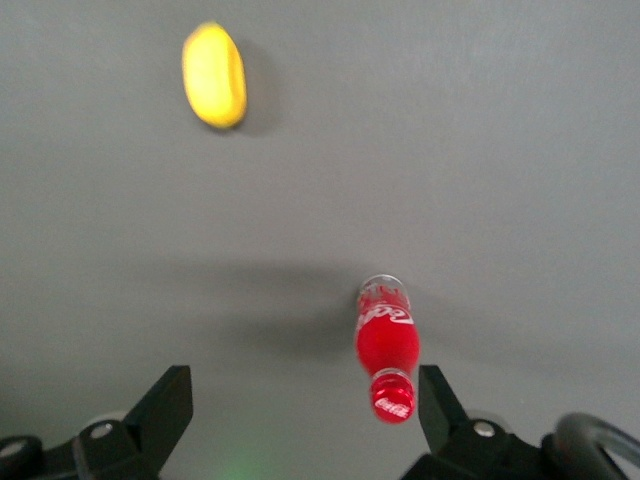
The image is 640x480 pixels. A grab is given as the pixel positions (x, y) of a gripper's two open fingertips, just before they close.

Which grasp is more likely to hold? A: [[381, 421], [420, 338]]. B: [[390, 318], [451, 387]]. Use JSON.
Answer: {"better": "A", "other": "slips"}

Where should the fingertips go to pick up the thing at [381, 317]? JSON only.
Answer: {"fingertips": [[358, 390], [416, 358]]}

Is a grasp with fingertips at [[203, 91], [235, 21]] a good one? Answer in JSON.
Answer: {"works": false, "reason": "finger_hits_object"}

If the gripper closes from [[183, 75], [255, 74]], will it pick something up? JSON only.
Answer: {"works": true}

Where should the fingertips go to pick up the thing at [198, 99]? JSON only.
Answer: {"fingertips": [[180, 78], [260, 82]]}

